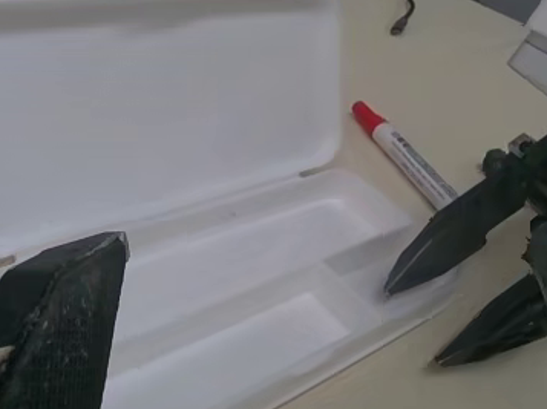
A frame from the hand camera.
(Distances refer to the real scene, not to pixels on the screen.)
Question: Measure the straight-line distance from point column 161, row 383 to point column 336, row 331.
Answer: 7.1 cm.

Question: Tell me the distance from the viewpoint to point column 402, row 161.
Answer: 35.4 cm.

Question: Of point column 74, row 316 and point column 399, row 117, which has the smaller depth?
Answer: Point column 74, row 316.

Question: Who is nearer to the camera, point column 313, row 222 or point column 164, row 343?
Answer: Point column 164, row 343.

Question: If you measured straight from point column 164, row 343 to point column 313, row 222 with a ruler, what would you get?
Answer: 11.2 cm.

